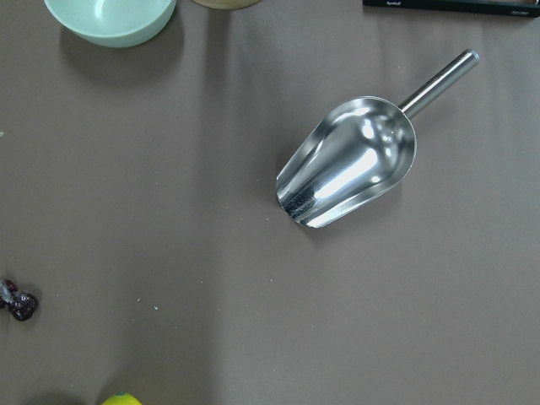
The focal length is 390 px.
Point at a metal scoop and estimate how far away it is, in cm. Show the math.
Location: (359, 152)
Edge pixels: (293, 219), (444, 67)
Size in pixels = sqrt((444 - 293)^2 + (219 - 67)^2) = 214 px
Real size: about 21.2 cm
Depth = focal length * real size / size in pixels = 390 * 21.2 / 214 = 38.6 cm
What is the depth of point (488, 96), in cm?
43.6
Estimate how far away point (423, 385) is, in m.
0.39
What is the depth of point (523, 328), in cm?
39.7
